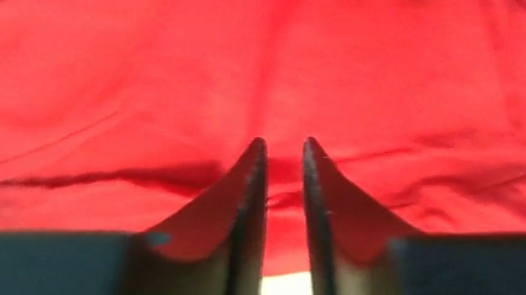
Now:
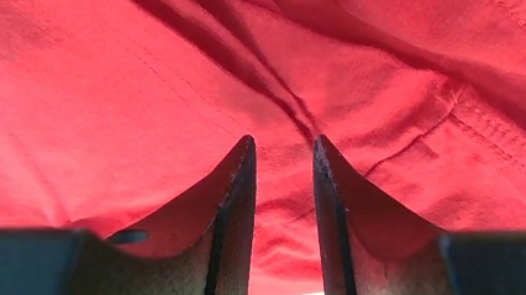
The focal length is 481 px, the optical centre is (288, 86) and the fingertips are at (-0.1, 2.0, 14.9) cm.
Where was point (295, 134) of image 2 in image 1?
[505, 123]
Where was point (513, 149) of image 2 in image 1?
out of view
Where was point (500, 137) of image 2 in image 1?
out of view
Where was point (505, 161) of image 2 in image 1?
out of view
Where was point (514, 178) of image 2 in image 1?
out of view
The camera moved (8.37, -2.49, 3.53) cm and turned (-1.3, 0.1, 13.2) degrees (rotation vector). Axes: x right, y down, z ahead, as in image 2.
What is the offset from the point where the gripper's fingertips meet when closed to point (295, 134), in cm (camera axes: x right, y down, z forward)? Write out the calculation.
In image 1: (505, 123)
Lens distortion: small
Corrected for the turn = (505, 123) rotated by (1.3, -0.1, -13.2) degrees = (505, 62)
Parallax in x = 505 − 295 = 210 px
Pixels from centre = 505 − 288 = 217 px
Depth = (focal length × move right − pixels from centre × move ahead) ÷ parallax = (481 × 8.37 − 217 × 3.53) ÷ 210 = (4025.97 − 766.01) ÷ 210 = 3259.96 ÷ 210 = 15.5 cm
Right of the camera = (x − centre x) × depth ÷ focal length = (295 − 288) × 15.5 ÷ 481 = 0.2 cm
Down from the camera = (y − centre y) × depth ÷ focal length = (134 − 86) × 15.5 ÷ 481 = 1.5 cm
Offset = (right, down, depth) − fingertips = (0.2, 1.5, 15.5) − (-0.1, 2.0, 14.9) = (0.3, -0.5, 0.6) cm
Between the fingers? maybe
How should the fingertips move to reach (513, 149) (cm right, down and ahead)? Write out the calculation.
In image 1: out of view, so can't triangulate
Depth by eye ≈ 14.0 cm
Right of the camera = (x − centre x) × depth ÷ focal length = (513 − 288) × 14.0 ÷ 481 = 6.5 cm
Down from the camera = (y − centre y) × depth ÷ focal length = (149 − 86) × 14.0 ÷ 481 = 1.8 cm
Offset = (right, down, depth) − fingertips = (6.5, 1.8, 14.0) − (-0.1, 2.0, 14.9) = (6.6, -0.2, -0.9) cm
Between the fingers? no
